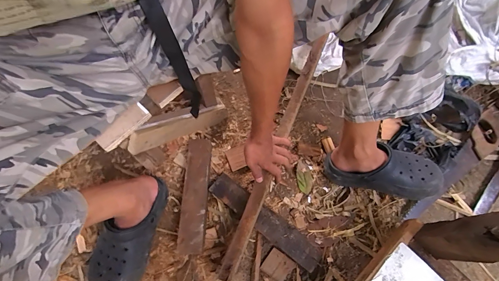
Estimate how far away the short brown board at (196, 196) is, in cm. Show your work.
Edge pixels: (199, 138), (188, 254)
Physical size ≈ 28.5 cm
Size in pixels = √((199 − 188)² + (254 − 138)²) = 117 px
Focal length ≈ 280 px
Distance = focal length × physical size / size in pixels = 280 × 28.5 / 117 = 68.2 cm
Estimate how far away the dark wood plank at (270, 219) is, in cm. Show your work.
Edge pixels: (213, 182), (318, 263)
Physical size ≈ 32.2 cm
Size in pixels = √((318 − 213)² + (263 − 182)²) = 133 px
Distance = focal length × physical size / size in pixels = 280 × 32.2 / 133 = 67.8 cm
